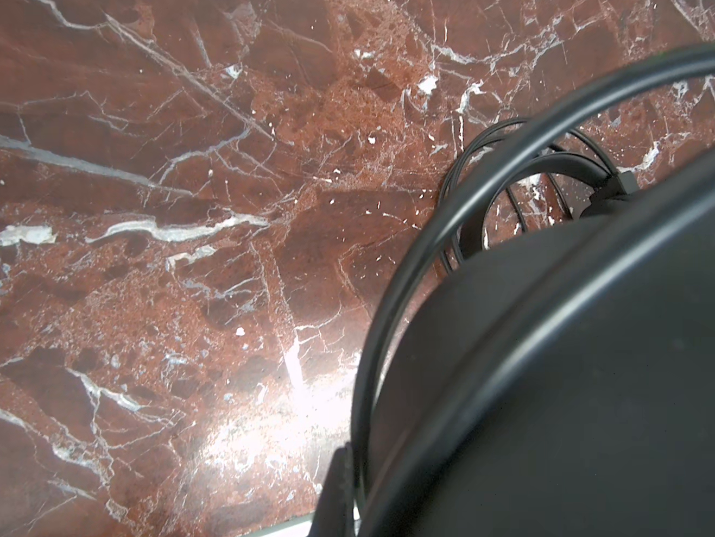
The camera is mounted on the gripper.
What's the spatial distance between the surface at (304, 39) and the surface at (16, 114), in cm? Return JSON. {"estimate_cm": 21.5}
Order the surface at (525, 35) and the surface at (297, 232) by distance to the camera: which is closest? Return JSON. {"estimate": "surface at (297, 232)"}
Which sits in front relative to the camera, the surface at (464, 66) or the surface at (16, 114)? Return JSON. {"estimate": "surface at (16, 114)"}
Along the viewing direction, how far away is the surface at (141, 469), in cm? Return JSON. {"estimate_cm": 27.9}
